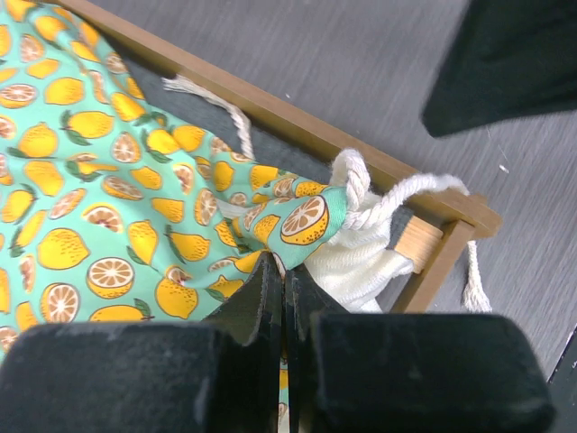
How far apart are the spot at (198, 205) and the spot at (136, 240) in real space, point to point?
Approximately 40mm.
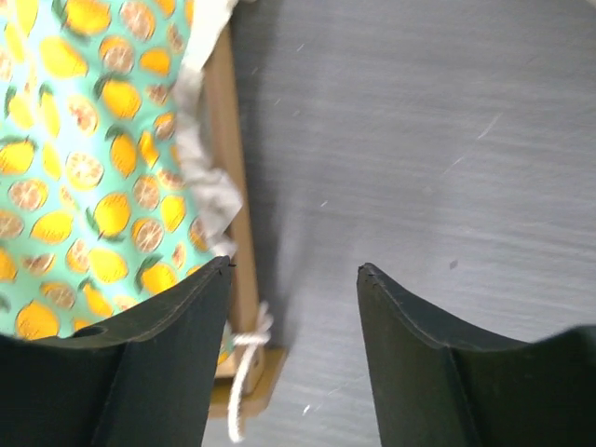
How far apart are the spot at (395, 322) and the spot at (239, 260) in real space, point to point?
Approximately 168mm.
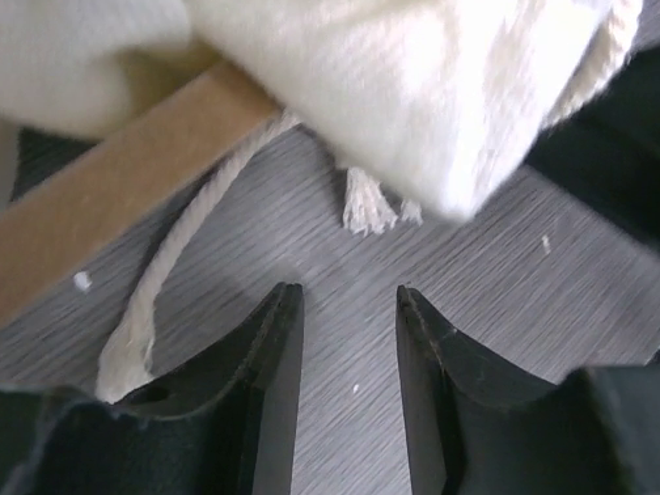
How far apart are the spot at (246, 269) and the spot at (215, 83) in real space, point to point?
Approximately 108mm.
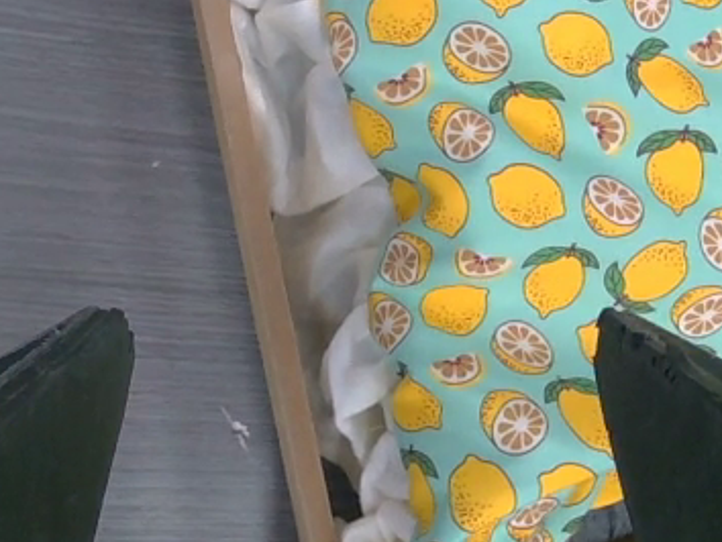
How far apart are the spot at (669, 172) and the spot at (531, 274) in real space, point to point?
Approximately 54mm.
